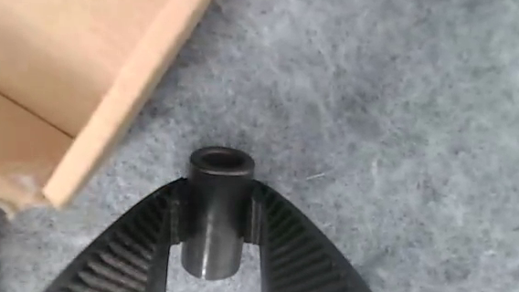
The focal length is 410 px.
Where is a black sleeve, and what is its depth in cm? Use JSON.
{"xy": [215, 223], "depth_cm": 11.1}
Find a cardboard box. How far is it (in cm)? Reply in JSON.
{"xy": [152, 62], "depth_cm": 8.4}
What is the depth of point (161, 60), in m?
0.084
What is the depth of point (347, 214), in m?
0.134
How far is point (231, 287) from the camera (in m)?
0.136
